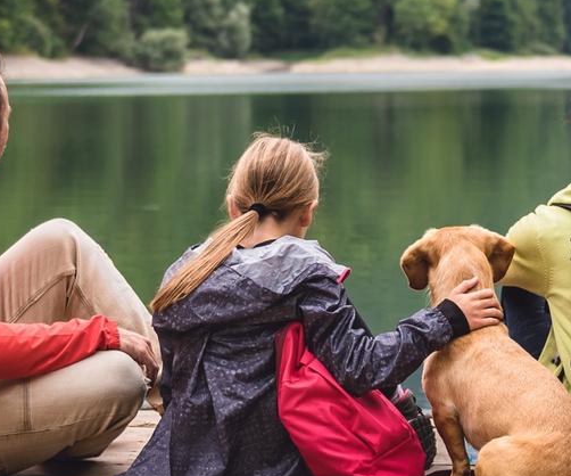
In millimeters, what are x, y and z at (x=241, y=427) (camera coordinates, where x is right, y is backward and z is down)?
(-117, -3388, 503)

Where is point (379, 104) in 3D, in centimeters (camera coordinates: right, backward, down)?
(328, -4430, -467)

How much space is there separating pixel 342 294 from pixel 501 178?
17.4 m

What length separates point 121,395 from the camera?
11.7 feet

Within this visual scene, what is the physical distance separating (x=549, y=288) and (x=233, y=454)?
101 centimetres

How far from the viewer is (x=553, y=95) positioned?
5220cm

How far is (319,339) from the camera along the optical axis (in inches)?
130

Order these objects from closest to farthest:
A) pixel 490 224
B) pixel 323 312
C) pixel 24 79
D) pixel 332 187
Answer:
pixel 323 312, pixel 490 224, pixel 332 187, pixel 24 79

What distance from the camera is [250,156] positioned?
11.3ft

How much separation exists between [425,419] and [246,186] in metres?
1.02

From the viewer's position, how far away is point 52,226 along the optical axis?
375cm

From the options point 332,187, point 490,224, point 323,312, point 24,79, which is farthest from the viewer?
point 24,79

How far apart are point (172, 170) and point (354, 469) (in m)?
18.6

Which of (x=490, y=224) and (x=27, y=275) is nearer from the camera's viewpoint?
(x=27, y=275)

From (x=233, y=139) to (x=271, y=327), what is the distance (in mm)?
24695

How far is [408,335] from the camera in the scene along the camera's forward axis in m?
3.31

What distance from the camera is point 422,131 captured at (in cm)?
3010

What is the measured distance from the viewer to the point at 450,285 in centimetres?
350

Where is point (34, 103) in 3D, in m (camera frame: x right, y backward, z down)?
(-9.07, -45.47, -4.87)

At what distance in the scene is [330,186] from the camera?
1970 centimetres

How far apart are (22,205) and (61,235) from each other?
13693mm

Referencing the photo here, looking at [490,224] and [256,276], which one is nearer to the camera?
[256,276]

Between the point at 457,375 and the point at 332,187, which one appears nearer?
the point at 457,375
